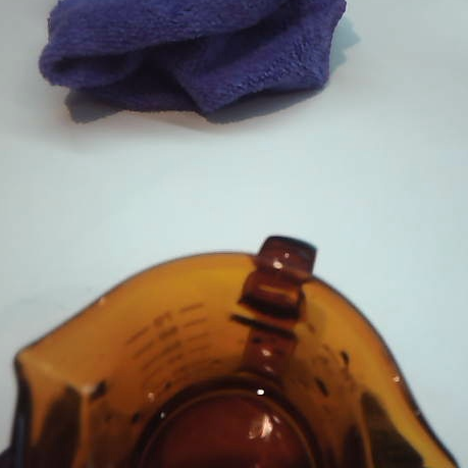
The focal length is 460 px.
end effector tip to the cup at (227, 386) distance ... 0.029 m
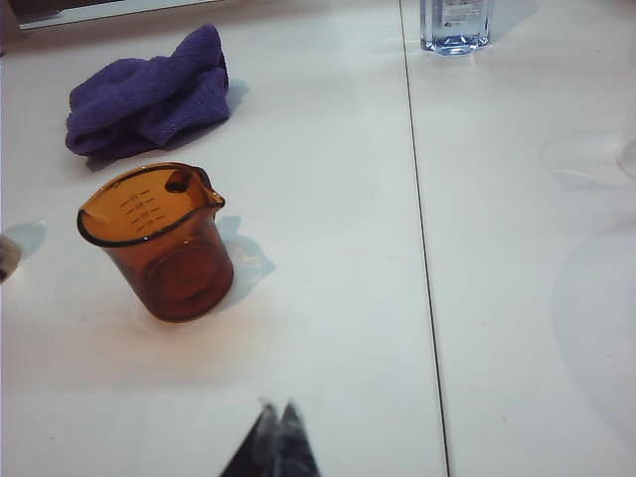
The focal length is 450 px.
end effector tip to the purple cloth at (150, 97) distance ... 0.309 m
